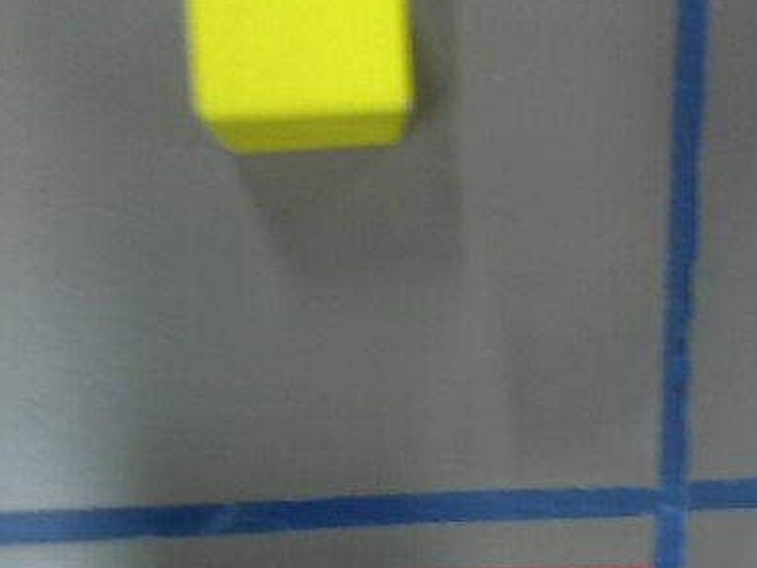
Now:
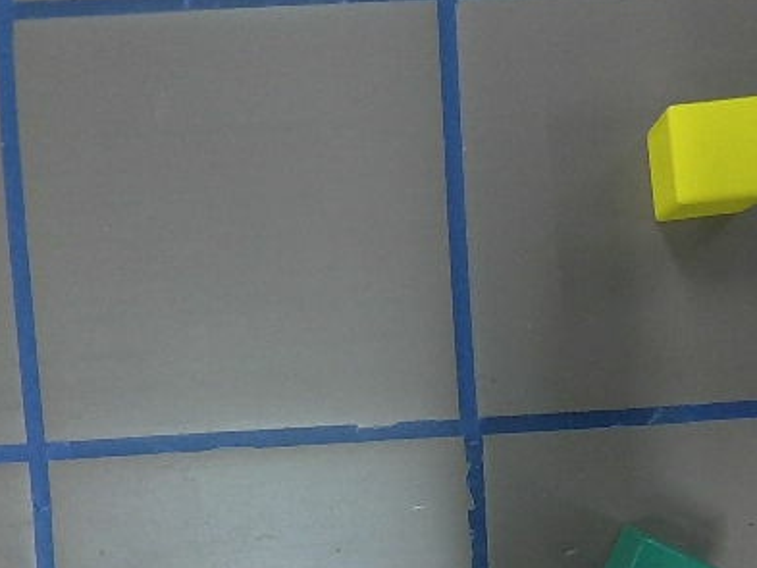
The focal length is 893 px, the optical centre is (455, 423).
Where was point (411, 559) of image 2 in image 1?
out of view
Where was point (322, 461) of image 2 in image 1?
out of view
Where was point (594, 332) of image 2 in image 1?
[101, 358]
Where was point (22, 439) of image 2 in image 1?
out of view
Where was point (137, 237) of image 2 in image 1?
out of view
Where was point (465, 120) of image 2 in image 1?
out of view
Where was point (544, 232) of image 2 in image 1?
out of view
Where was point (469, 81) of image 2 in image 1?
out of view
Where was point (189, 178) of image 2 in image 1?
out of view
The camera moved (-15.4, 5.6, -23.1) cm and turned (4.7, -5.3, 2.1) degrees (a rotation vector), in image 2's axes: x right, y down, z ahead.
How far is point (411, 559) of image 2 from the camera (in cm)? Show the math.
In image 1: out of view, so can't triangulate
Depth ≈ 49.8 cm
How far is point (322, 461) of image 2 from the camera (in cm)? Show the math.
In image 1: out of view, so can't triangulate
Depth ≈ 49.4 cm
